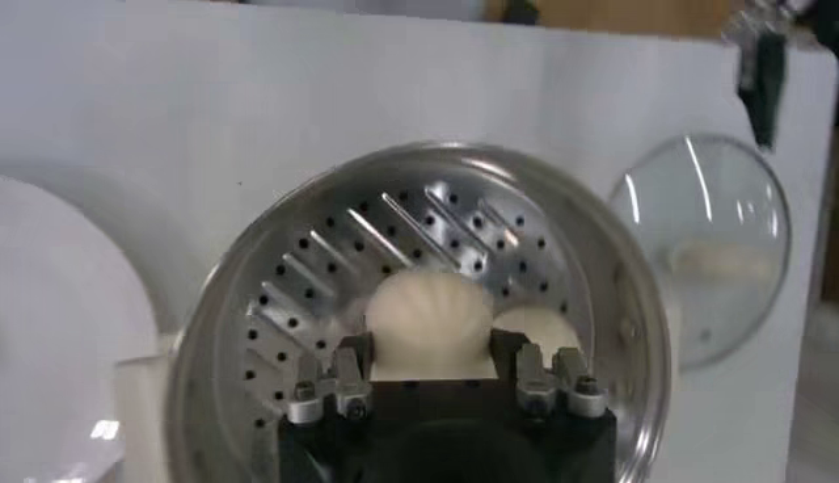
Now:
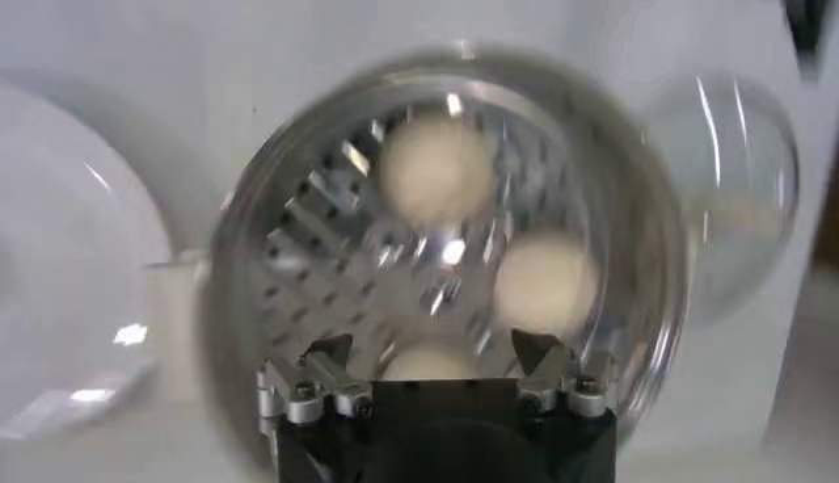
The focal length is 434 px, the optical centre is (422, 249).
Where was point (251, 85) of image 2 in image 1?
[237, 166]
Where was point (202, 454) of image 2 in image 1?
out of view
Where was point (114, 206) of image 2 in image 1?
[103, 291]
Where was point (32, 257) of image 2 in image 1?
[20, 345]
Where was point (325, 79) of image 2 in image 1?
[310, 156]
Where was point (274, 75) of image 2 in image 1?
[259, 155]
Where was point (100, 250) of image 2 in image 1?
[89, 333]
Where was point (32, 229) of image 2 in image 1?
[21, 316]
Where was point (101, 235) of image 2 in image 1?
[90, 319]
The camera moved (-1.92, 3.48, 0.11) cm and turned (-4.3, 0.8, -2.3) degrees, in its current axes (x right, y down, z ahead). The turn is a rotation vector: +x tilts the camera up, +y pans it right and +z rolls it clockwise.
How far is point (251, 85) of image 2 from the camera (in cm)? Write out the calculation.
Match in image 1: (237, 166)
Lens distortion: small
Corrected for the turn = (237, 166) rotated by (4.3, -0.8, 2.3) degrees = (231, 123)
Shift in y = 123 - 85 = 38 px
Pixels from centre = 123 - 249 = -126 px
Depth = (focal length × move down - pixels from centre × move ahead) / shift = (434 × 3.48 - (-126) × 0.11) / 38 = (1510.32 - (-13.86)) / 38 = 1524.18 / 38 = 40.1 cm
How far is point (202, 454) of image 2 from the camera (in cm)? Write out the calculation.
Match in image 1: out of view, so can't triangulate
Depth by eye ≈ 45.7 cm
